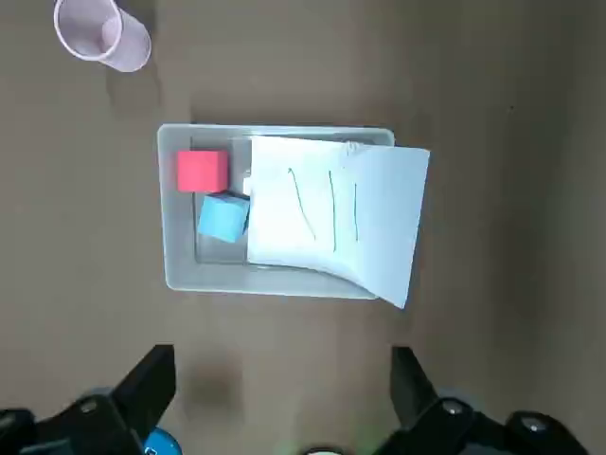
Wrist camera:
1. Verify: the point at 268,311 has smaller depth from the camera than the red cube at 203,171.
no
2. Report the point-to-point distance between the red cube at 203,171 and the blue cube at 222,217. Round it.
about 8 cm
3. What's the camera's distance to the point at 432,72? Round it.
about 56 cm
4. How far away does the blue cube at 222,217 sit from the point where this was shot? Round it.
about 56 cm
